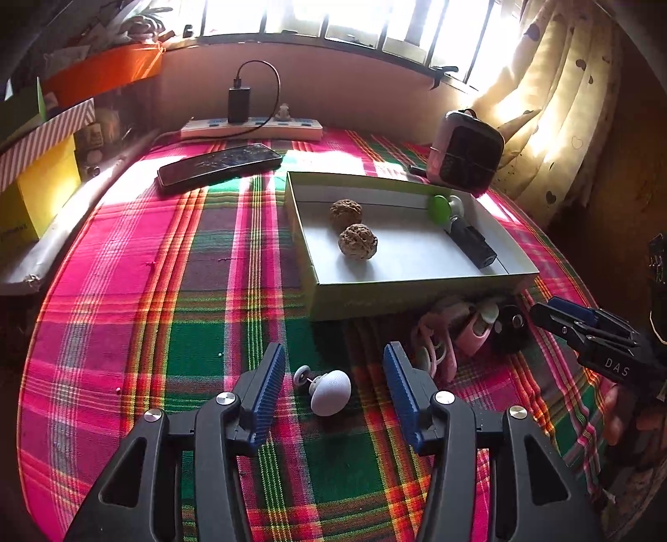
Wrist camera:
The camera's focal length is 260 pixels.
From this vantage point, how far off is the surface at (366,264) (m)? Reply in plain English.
The distance from the camera to the surface at (366,264) comes out to 0.206 meters.
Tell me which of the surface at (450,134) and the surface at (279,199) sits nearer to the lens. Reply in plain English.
In the comparison between the surface at (450,134) and the surface at (279,199), the closer to the camera is the surface at (279,199).
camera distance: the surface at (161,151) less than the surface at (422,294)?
No
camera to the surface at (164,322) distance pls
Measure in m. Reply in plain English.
Along the camera's viewing axis, the surface at (164,322) is 0.140 meters out.
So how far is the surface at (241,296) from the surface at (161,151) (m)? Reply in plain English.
As the crow flies, the surface at (241,296) to the surface at (161,151) is 0.353 meters.
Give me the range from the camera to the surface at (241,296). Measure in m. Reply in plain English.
The surface at (241,296) sits 0.166 meters from the camera.
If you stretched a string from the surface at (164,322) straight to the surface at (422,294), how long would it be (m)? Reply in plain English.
The direct distance between the surface at (164,322) and the surface at (422,294) works out to 0.172 meters.
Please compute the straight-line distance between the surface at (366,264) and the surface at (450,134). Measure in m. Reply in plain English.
The Euclidean distance from the surface at (366,264) to the surface at (450,134) measures 0.264 meters.
